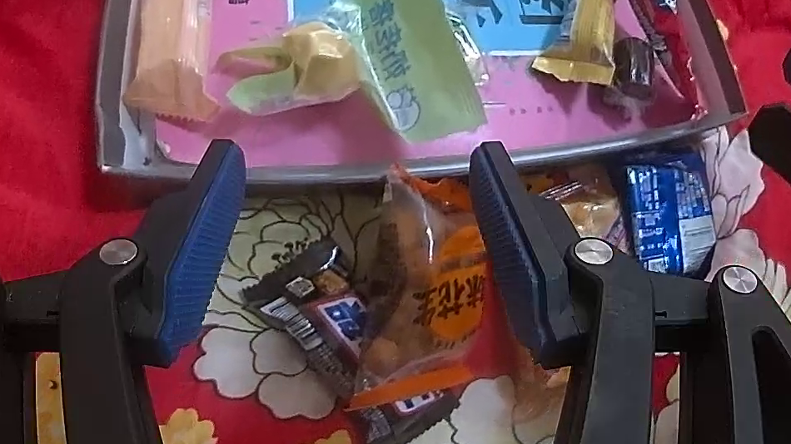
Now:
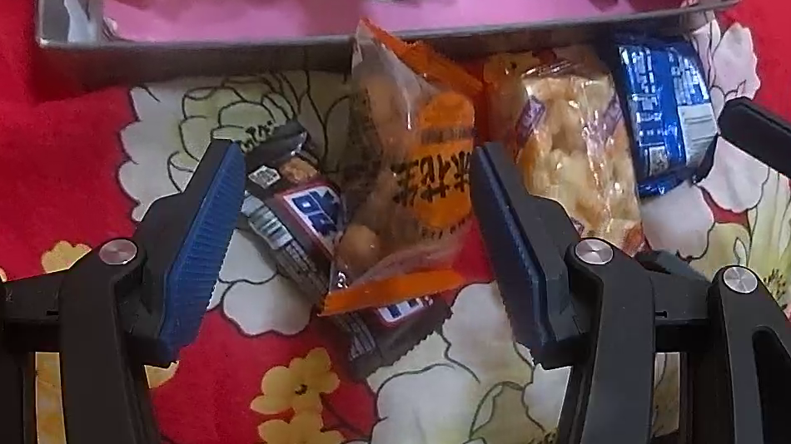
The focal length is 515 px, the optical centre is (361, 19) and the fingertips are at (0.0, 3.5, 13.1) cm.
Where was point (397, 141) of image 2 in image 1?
[419, 271]
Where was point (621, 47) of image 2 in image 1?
[629, 168]
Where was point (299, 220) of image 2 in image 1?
[329, 326]
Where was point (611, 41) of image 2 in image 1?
[620, 162]
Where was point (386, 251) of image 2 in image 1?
[405, 361]
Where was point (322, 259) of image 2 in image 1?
[349, 362]
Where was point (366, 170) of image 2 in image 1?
[392, 289]
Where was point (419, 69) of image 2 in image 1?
[442, 204]
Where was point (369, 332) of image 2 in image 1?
[386, 420]
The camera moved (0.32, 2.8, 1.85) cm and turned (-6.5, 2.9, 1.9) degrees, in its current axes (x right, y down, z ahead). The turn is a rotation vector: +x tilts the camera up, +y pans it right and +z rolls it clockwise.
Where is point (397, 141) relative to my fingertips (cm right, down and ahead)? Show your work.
Same point in image 1: (419, 271)
Lens distortion: too large to triangulate
Depth ≈ 13.6 cm
Right of the camera = (x - centre x) · depth / focal length = (397 - 361) · 13.6 / 515 = 1.0 cm
Down from the camera = (y - centre y) · depth / focal length = (141 - 19) · 13.6 / 515 = 3.2 cm
From the fingertips = (right, down, depth) - fingertips = (1.0, 3.2, 13.6) - (0.0, 3.5, 13.1) = (1.0, -0.3, 0.5) cm
Between the fingers? maybe
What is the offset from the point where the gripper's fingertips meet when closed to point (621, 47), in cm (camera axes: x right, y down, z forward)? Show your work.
Same point in image 1: (629, 168)
Lens distortion: too large to triangulate
Depth ≈ 19.8 cm
Right of the camera ≈ 11.0 cm
Down from the camera ≈ 1.2 cm
From the fingertips = (right, down, depth) - fingertips = (11.0, 1.2, 19.8) - (0.0, 3.5, 13.1) = (11.0, -2.3, 6.7) cm
Between the fingers? no
